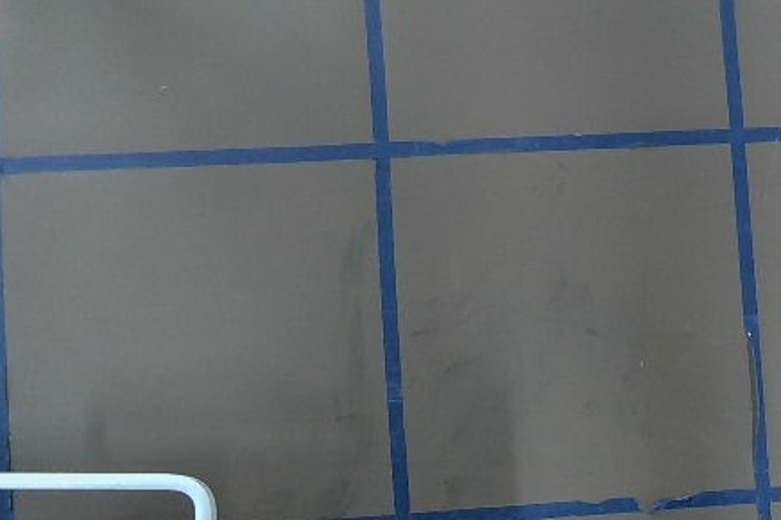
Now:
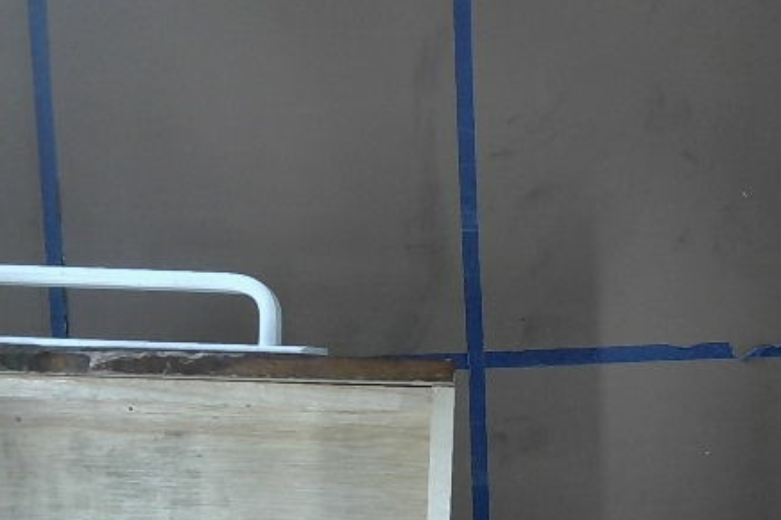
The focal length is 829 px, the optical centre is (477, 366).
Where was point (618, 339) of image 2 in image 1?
[534, 498]
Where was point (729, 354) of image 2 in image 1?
[636, 508]
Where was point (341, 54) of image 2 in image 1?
[275, 248]
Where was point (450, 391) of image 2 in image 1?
out of view
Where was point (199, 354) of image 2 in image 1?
out of view
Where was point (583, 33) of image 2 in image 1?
[492, 226]
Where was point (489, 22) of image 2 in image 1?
[409, 218]
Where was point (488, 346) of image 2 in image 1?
[414, 508]
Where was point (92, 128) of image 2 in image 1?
[42, 317]
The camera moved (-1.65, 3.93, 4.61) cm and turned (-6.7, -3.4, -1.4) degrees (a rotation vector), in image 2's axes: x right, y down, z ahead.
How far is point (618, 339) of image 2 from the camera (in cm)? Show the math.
In image 1: (534, 498)
Lens distortion: small
Corrected for the turn = (534, 498) rotated by (6.7, 3.4, 1.4) degrees = (581, 402)
Parallax in y = 402 - 339 = 63 px
Pixels from centre = 402 - 366 = 36 px
Depth = (focal length · move down - pixels from centre · move ahead) / parallax = (829 · 3.93 - 36 · 4.61) / 63 = (3257.97 - 165.96) / 63 = 3092.01 / 63 = 49.1 cm
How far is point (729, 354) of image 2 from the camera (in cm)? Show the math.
In image 1: (636, 508)
Lens distortion: small
Corrected for the turn = (636, 508) rotated by (6.7, 3.4, 1.4) degrees = (683, 415)
Parallax in y = 415 - 354 = 61 px
Pixels from centre = 415 - 366 = 49 px
Depth = (focal length · move down - pixels from centre · move ahead) / parallax = (829 · 3.93 - 49 · 4.61) / 61 = (3257.97 - 225.89) / 61 = 3032.08 / 61 = 49.7 cm
